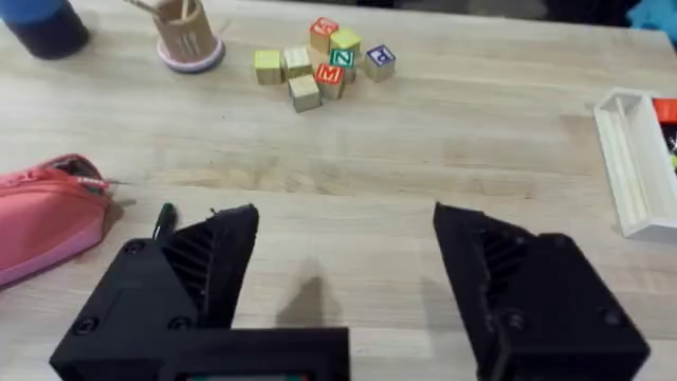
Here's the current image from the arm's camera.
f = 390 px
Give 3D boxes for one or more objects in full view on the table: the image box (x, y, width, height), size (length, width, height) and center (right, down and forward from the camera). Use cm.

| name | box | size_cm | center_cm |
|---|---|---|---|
| pink round coaster | [157, 36, 68, 37] | [8.2, 4.7, 1.6] | [-18.7, -16.8, 49.6] |

